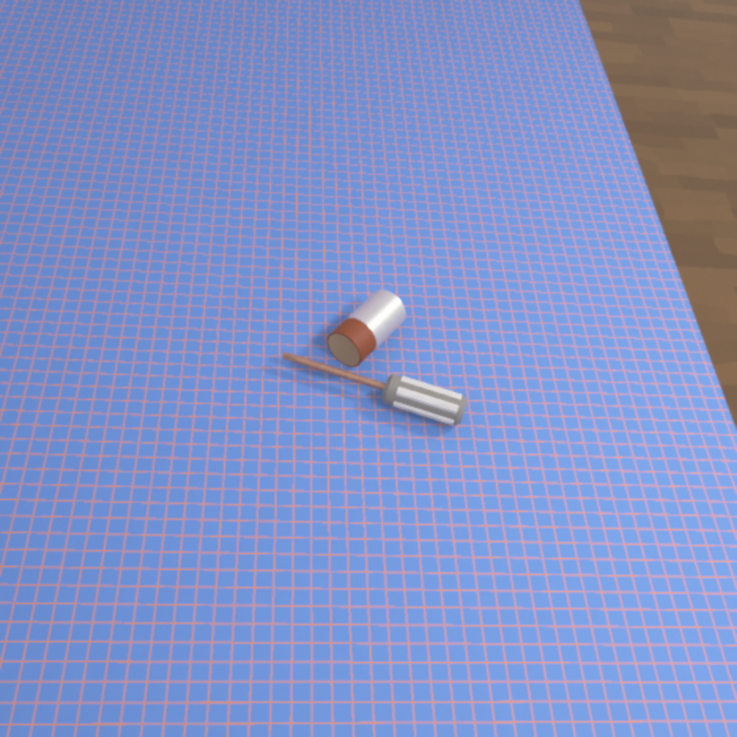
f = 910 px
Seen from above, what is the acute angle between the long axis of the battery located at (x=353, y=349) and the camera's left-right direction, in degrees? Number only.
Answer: 54
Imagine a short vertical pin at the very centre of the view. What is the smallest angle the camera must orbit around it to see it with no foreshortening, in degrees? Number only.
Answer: 50
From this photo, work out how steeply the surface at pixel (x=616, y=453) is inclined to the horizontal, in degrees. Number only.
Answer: 0
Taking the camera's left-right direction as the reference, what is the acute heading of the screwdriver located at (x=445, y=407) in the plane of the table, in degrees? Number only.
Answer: 17
